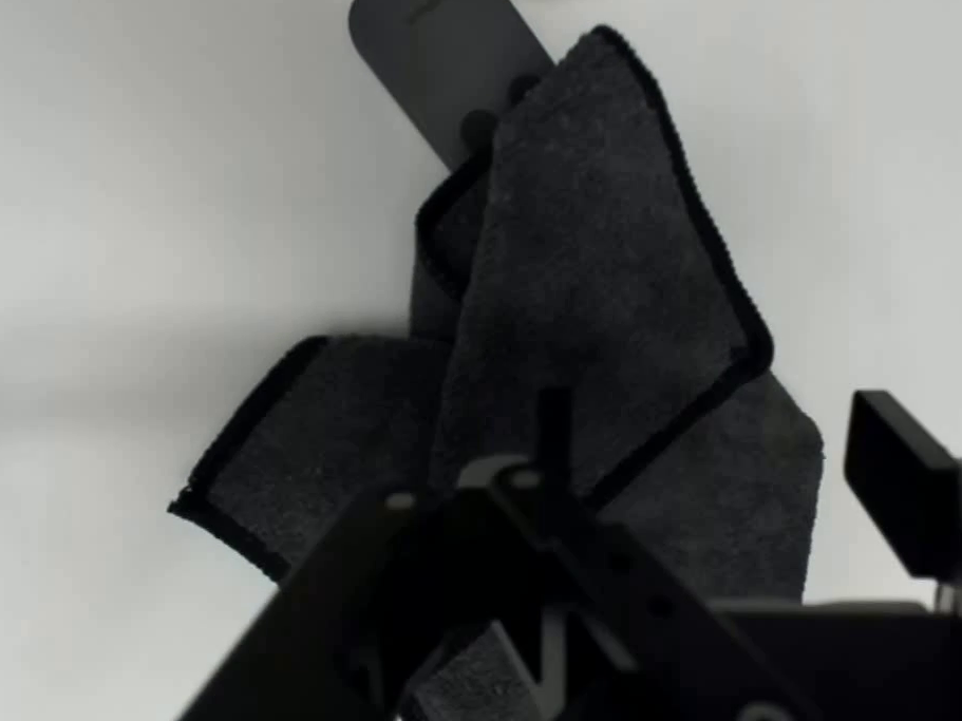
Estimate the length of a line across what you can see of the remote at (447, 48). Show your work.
Physical size: about 4.7 cm
Endpoints: (389, 93), (509, 1)
Size in the image = sqrt((509 - 389)^2 + (93 - 1)^2) = 151 px
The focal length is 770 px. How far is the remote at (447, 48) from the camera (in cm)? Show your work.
Depth = focal length * physical size / size in the image = 770 * 4.7 / 151 = 24.0 cm
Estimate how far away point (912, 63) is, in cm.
29.4
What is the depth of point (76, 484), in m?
0.200
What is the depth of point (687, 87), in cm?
26.1
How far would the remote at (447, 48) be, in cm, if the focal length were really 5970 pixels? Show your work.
Depth = focal length * physical size / size in the image = 5970 * 4.7 / 151 = 185.8 cm
